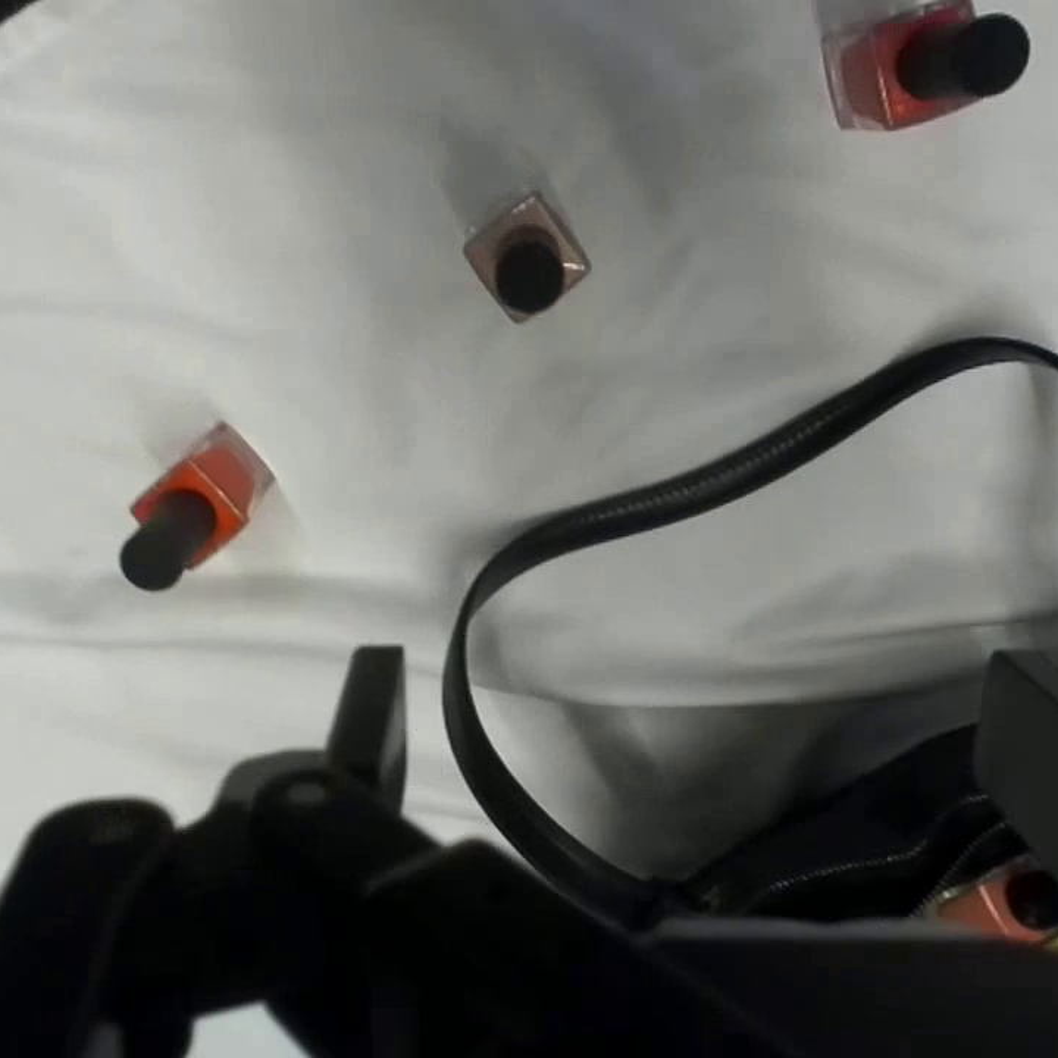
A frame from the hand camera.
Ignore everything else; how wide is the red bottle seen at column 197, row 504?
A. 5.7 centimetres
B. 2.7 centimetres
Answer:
B. 2.7 centimetres
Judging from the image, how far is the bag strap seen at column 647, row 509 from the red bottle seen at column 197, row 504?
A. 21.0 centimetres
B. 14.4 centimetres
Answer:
B. 14.4 centimetres
